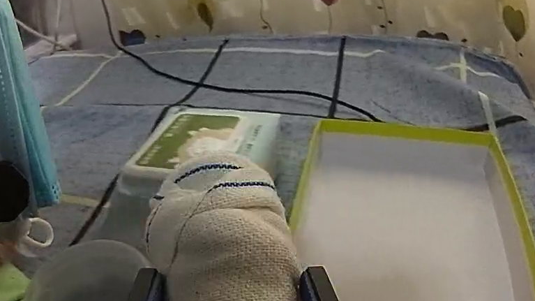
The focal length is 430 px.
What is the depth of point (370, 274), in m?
0.256
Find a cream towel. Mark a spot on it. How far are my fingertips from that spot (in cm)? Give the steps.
Where the fingertips would meet: pixel (231, 286), depth ≈ 12.9 cm
Cream towel: pixel (215, 230), depth ≈ 11.7 cm
Forward = object depth − fingertip depth = 11.7 − 12.9 = -1.2 cm
Right of the fingertips ≈ -0.5 cm
Down from the fingertips ≈ -1.9 cm
Total distance = √(forward² + right² + down²) = √((-1.2)² + (-0.5)² + (-1.9)²) = 2.3 cm
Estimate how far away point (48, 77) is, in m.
0.597
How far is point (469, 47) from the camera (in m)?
0.484
